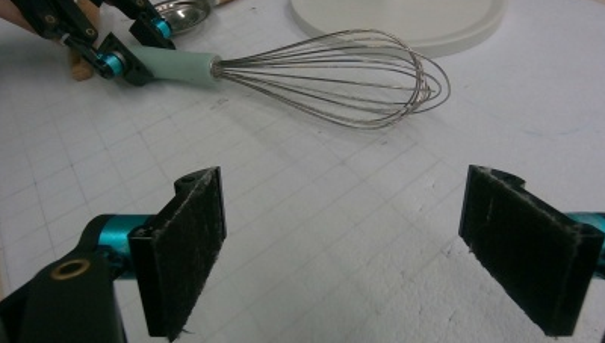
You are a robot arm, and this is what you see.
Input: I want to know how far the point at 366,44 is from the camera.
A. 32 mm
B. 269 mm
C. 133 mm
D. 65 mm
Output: B. 269 mm
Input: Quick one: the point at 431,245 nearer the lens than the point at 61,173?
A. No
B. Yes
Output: B. Yes
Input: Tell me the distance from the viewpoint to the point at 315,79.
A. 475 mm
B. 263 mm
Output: B. 263 mm
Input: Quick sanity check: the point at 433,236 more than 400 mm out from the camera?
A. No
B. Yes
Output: A. No
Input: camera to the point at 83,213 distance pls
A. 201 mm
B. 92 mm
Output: A. 201 mm
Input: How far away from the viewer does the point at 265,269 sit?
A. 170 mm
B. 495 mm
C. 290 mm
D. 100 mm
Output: A. 170 mm
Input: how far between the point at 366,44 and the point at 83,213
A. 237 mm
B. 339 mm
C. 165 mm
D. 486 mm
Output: A. 237 mm
